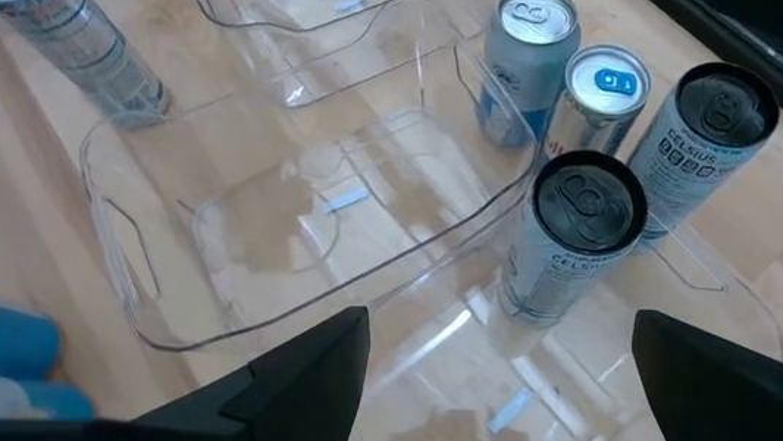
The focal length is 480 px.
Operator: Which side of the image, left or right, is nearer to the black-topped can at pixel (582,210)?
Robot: right
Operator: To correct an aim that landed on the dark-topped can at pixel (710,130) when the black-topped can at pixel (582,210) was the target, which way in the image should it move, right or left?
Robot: left
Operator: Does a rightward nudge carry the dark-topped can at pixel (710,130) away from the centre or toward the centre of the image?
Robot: away from the centre
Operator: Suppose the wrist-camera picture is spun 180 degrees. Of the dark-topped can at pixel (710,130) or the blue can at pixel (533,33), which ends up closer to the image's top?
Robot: the dark-topped can
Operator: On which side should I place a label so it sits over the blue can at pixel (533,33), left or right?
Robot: right
